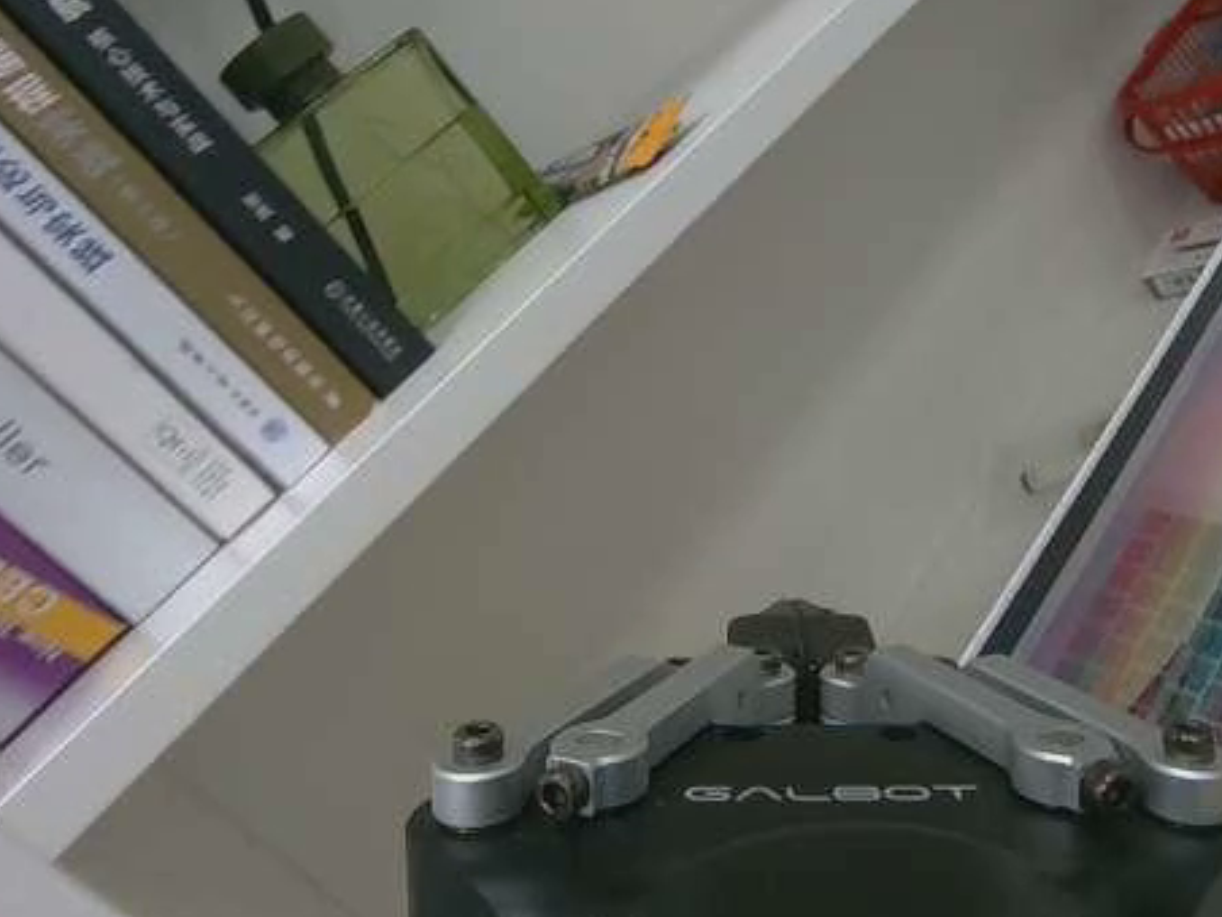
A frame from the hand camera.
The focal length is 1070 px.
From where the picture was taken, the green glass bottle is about 40 cm away.
